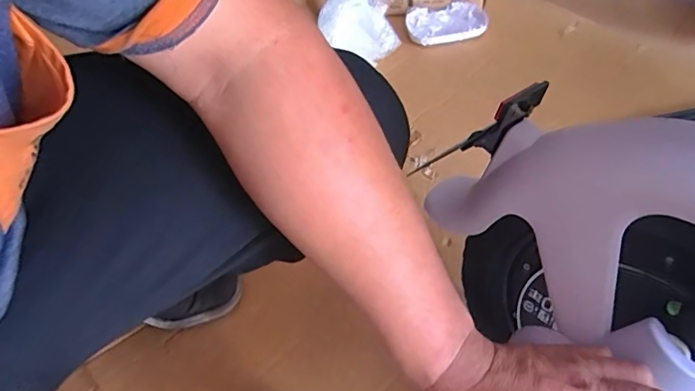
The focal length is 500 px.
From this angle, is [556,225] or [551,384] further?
[556,225]

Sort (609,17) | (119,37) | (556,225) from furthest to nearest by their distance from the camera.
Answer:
1. (609,17)
2. (556,225)
3. (119,37)

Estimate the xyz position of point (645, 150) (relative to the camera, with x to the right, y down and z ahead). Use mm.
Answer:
(227, -34, 367)

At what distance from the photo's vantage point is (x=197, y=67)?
0.30 meters

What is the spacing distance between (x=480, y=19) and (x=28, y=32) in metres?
0.93

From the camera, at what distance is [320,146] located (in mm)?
297

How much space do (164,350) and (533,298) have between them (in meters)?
0.47

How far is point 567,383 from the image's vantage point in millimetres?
312

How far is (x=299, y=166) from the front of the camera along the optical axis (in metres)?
0.30

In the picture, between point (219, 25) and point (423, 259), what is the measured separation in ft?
0.60

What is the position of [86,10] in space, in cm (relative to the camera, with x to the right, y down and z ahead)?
(-12.5, -9.0, 24.9)

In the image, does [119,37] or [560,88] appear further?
[560,88]

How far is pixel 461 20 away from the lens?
1041 mm

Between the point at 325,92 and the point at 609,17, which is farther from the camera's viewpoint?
the point at 609,17

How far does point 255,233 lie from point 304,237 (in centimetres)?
7.8

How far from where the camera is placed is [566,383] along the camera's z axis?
0.31m

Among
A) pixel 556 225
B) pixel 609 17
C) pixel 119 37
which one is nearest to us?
pixel 119 37

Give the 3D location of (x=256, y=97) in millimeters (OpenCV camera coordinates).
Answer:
(-51, -57, 291)

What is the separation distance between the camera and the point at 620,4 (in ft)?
3.80

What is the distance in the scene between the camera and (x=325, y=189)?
0.995 ft

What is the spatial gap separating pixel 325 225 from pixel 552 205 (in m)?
0.21

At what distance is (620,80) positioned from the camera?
0.95 metres

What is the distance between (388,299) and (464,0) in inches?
36.34
